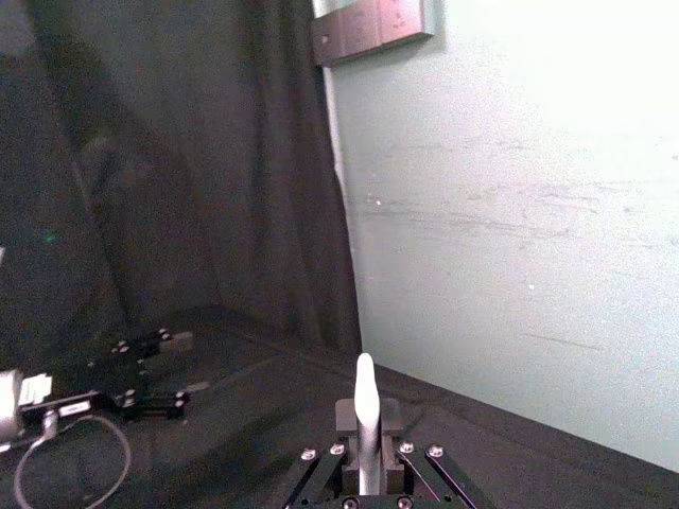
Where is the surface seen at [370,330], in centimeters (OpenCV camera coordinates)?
(7.8, 18.4, 102.2)

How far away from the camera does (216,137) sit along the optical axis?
85.0 centimetres

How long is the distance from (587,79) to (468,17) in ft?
0.710

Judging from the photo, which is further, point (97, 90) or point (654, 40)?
point (97, 90)

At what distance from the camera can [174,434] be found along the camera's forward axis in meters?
0.491

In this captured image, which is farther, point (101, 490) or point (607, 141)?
point (607, 141)

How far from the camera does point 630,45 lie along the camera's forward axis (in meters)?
0.548

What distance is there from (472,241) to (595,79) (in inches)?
12.43

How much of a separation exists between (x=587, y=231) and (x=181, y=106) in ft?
2.466

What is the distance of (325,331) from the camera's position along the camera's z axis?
100.9 cm

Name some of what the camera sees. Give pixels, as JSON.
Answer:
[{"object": "white handle", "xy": [363, 396]}]

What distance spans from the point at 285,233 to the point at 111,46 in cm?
47.8

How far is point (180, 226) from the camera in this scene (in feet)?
2.816

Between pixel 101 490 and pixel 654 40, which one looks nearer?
pixel 101 490

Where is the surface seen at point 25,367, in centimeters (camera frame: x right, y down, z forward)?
(-55.2, 19.8, 72.9)

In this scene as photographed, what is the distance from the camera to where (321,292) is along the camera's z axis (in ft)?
3.236

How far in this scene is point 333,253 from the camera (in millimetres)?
959

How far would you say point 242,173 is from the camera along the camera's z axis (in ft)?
2.910
